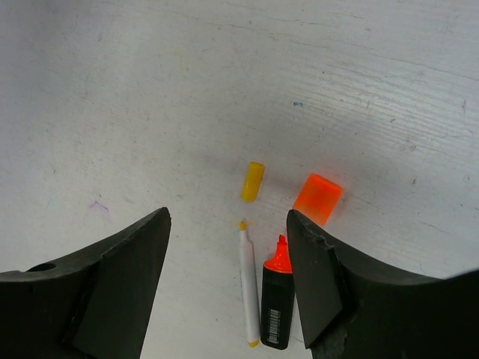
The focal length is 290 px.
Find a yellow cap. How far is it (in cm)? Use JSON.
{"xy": [255, 172], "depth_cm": 23.1}
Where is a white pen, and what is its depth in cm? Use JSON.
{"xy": [247, 250], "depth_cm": 24.6}
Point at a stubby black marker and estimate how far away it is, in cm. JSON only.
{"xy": [278, 284], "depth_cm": 22.8}
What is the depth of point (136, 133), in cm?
27.2
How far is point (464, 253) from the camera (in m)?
0.194
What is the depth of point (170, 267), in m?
0.284
